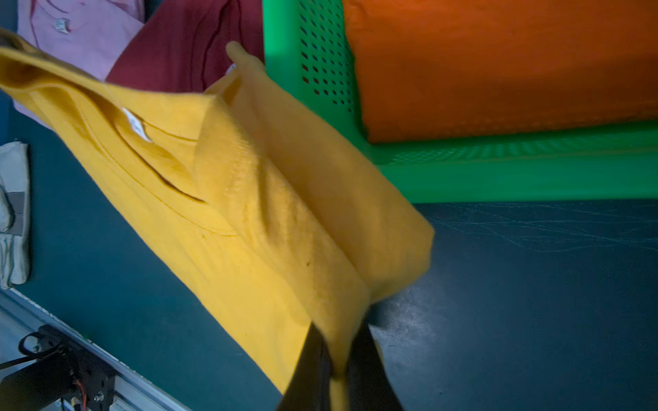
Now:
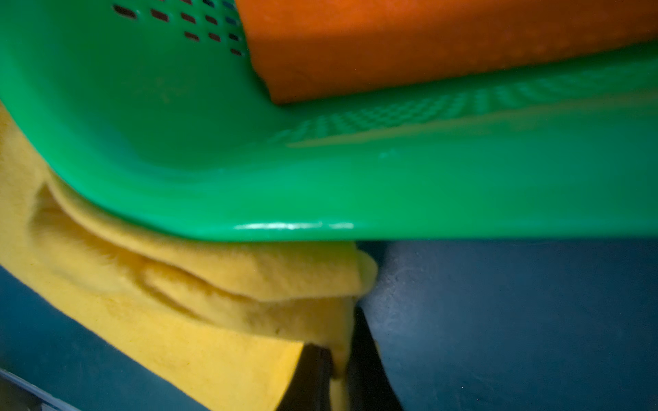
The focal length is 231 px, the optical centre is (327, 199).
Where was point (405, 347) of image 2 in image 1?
[453, 333]
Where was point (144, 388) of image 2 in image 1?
[219, 364]
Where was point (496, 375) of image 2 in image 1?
[528, 360]
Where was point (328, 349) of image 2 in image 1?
on the gripper
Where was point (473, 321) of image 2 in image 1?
[509, 313]
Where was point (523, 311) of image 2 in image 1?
[548, 306]
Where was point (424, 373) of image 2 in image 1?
[468, 357]
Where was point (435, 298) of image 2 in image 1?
[478, 293]
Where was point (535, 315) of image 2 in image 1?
[558, 310]
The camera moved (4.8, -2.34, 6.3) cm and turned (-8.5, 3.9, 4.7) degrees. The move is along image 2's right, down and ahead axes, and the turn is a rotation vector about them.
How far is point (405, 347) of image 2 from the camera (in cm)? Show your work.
Match in image 1: (453, 333)
Lens distortion: small, but non-square pixels can throw off triangulation
Estimated depth ≈ 15.0 cm
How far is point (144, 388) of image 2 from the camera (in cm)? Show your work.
Match in image 1: (219, 364)
Lens distortion: small, but non-square pixels can throw off triangulation
Estimated depth ≈ 23.3 cm
